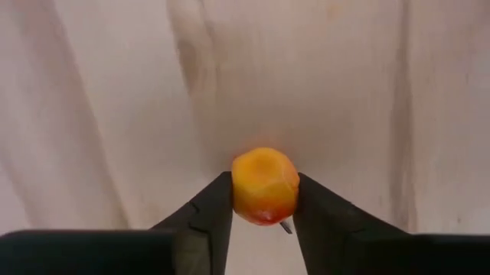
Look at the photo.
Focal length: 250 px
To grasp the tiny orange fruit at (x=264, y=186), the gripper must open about 24 mm.
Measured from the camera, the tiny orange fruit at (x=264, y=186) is 91 mm away.
